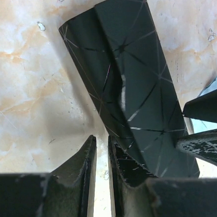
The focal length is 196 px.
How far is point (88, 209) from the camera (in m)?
0.079
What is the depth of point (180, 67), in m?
0.186
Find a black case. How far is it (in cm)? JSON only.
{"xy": [126, 75], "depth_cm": 11.7}
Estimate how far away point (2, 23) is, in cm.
11.8
